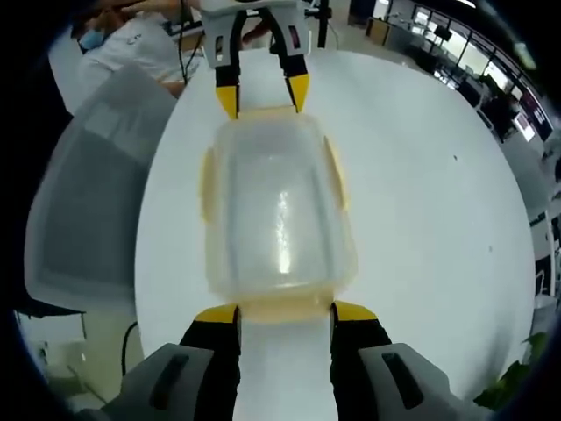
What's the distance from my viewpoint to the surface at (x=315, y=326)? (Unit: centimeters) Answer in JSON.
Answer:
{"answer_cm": 16.9}
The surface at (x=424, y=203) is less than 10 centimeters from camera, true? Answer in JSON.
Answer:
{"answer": false}
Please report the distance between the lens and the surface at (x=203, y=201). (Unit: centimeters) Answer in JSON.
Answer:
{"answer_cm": 21.9}
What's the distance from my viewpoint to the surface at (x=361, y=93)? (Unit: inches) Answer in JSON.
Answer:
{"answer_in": 12.2}
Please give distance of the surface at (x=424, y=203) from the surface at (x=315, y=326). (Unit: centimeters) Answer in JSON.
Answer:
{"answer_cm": 22.8}
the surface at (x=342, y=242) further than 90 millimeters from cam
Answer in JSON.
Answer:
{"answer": true}
